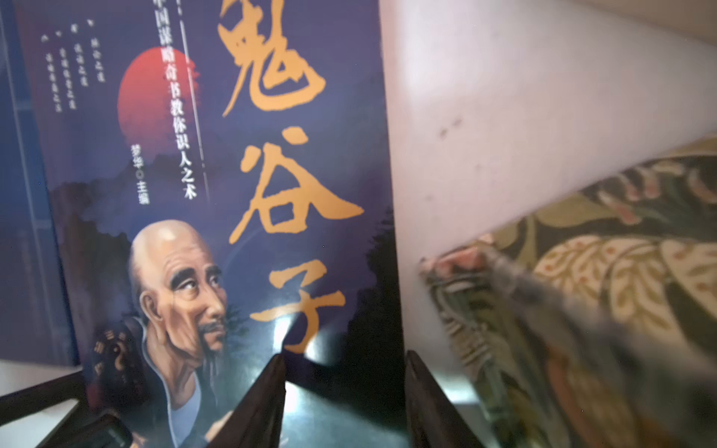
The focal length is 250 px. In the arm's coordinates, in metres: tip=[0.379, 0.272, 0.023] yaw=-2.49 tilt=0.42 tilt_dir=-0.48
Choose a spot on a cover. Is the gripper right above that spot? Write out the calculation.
Cover: at (210, 109)
Going straight down, the gripper lands at: (349, 366)
Error right in the image ≈ -0.053 m
Error up in the image ≈ 0.091 m
Image right, in the arm's axes = (cos(yaw), sin(yaw)) = (cos(-2.49), sin(-2.49)) = (-0.795, -0.606)
Image up, in the arm's axes = (-sin(yaw), cos(yaw)) = (0.606, -0.795)
Move = error right · image right + error up · image up = -0.053 · (-0.795, -0.606) + 0.091 · (0.606, -0.795) = (0.097, -0.040) m
Goal = tip + move = (0.379, 0.272) + (0.097, -0.040) = (0.476, 0.232) m
Distance to move = √(0.097² + (-0.040)²) = 0.105 m
Lined up (within 0.02 m)? 0.105 ≥ 0.02, so no
